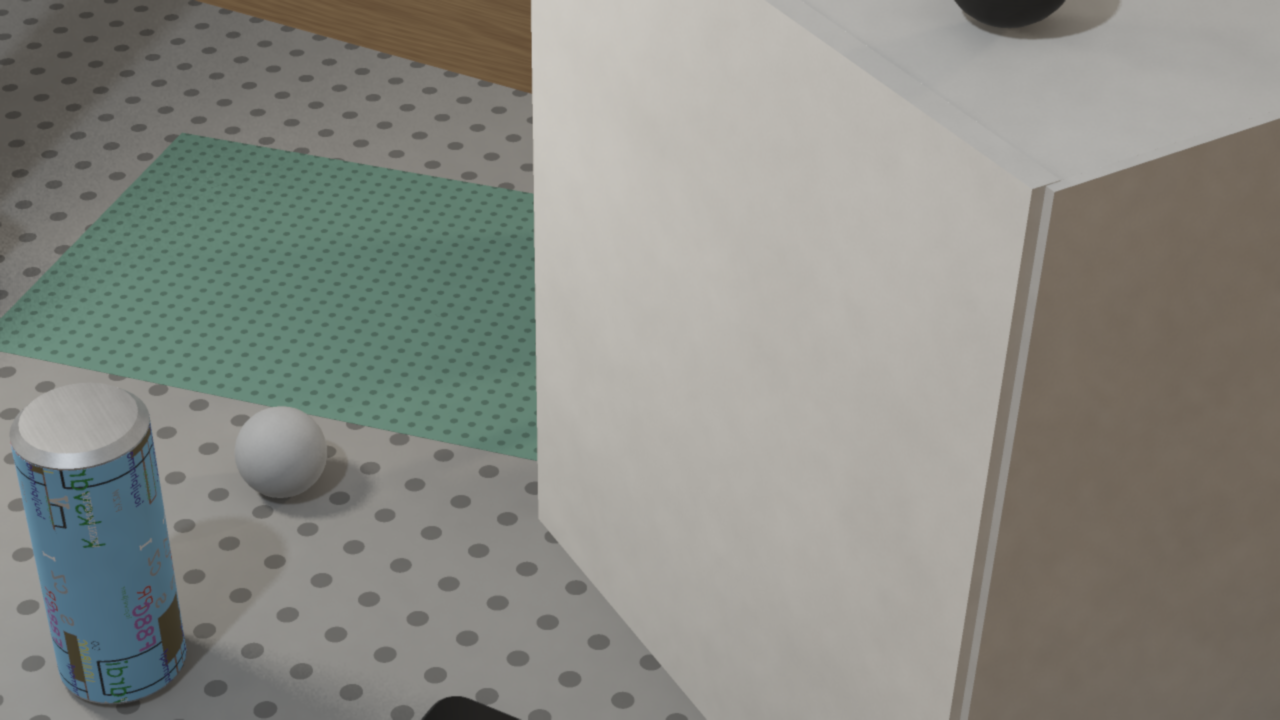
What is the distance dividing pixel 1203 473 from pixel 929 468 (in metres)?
0.10

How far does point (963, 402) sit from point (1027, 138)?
0.08 m

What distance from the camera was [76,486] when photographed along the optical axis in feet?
2.51

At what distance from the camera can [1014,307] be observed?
22.34 inches

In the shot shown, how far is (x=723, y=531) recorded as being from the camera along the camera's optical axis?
77.1cm

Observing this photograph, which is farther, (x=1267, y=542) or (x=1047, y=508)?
(x=1267, y=542)

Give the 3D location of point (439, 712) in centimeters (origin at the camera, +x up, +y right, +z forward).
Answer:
(-14.5, -8.3, 82.7)

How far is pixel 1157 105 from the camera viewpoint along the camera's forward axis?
0.58 m

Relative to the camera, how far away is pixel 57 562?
78.9 centimetres

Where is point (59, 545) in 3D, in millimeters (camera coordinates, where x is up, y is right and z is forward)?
(-72, -226, 783)

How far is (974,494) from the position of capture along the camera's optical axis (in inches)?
24.11

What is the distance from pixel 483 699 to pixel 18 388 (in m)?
0.33

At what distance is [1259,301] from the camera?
624 millimetres

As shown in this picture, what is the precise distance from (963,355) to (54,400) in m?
0.38

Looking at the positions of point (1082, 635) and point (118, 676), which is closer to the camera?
point (1082, 635)

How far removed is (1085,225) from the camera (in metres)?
0.56

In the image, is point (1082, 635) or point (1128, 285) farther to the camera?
point (1082, 635)

